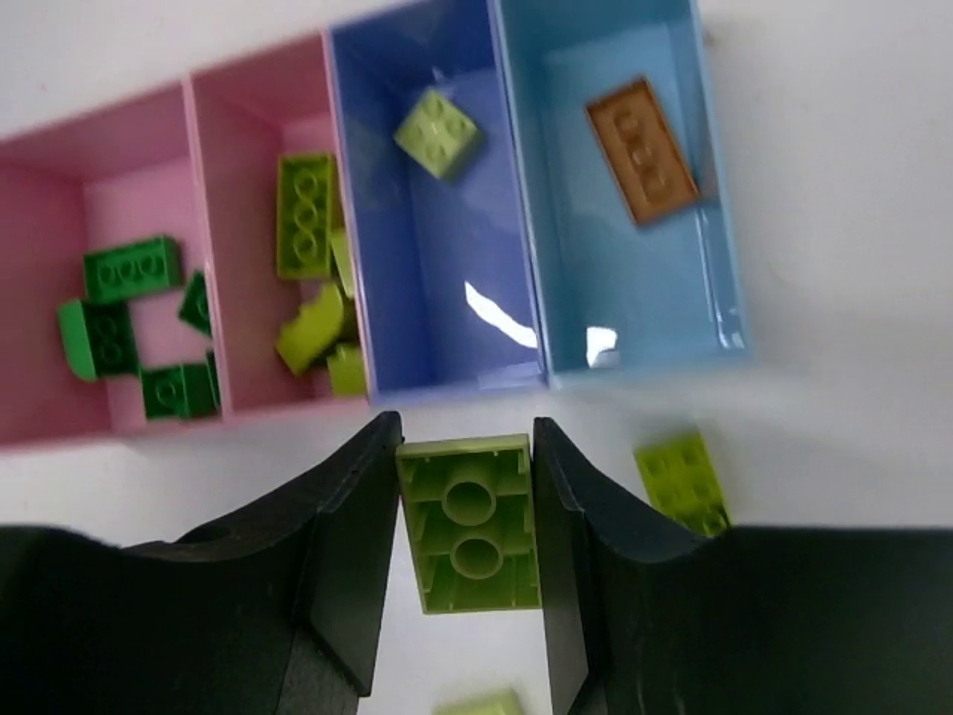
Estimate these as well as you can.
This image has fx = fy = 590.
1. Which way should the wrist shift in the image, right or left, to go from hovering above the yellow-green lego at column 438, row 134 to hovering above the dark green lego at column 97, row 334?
left
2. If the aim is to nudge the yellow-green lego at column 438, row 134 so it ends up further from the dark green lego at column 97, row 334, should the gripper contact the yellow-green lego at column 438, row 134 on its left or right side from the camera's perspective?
left
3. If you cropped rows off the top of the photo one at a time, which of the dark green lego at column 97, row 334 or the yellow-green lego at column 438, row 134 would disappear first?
the yellow-green lego
